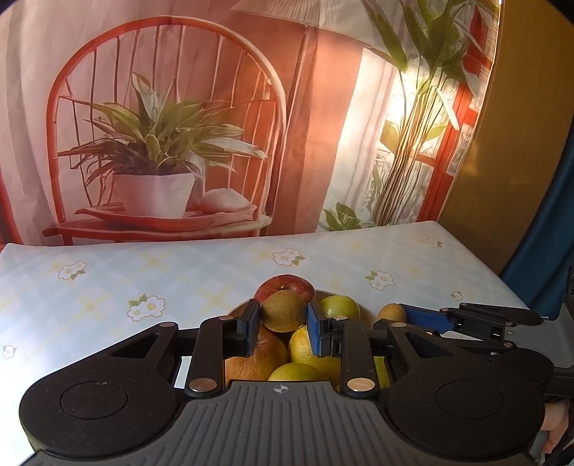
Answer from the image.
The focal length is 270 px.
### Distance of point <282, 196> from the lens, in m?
0.495 meters

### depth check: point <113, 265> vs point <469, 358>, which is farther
point <113, 265>

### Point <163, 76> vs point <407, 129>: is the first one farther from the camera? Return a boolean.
false

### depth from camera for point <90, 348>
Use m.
0.205 meters

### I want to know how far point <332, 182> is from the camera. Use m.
0.514 meters

